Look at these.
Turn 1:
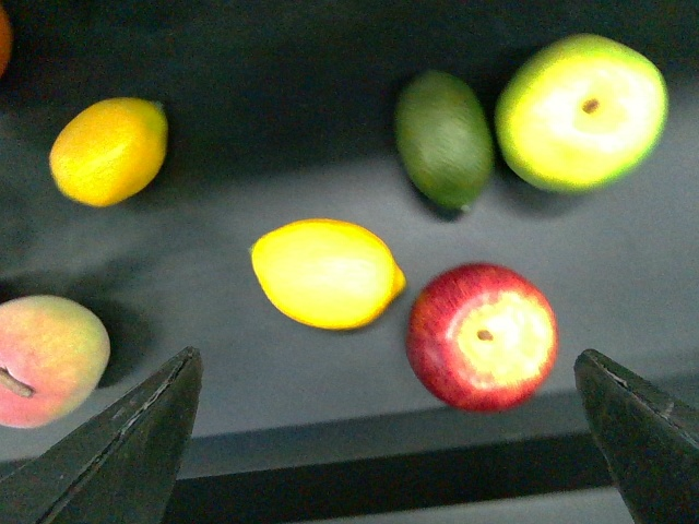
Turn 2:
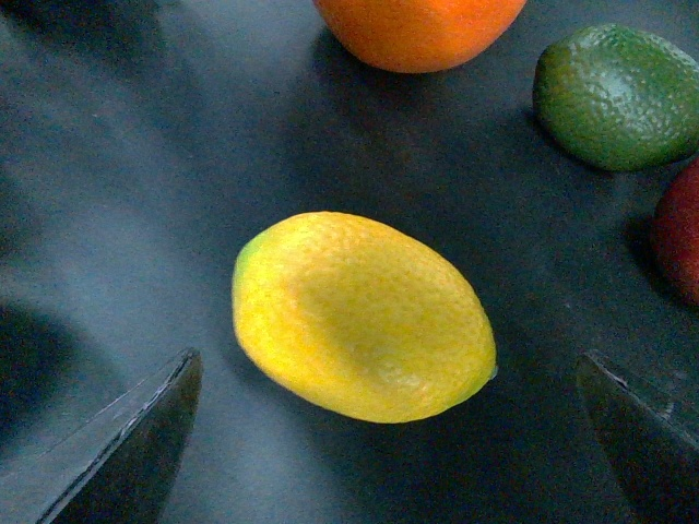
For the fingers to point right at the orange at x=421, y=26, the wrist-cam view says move up.
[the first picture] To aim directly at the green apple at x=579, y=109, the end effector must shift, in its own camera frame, up.
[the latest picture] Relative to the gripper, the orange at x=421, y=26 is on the right.
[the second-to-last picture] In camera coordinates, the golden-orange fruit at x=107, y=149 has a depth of 10.8 in.
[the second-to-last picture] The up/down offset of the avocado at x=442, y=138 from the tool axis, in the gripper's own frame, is 0.4 in up.
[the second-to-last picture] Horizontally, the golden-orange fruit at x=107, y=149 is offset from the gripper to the left.
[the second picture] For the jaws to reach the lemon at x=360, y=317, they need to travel 0.2 in left, 0.1 in up and 0.6 in forward.
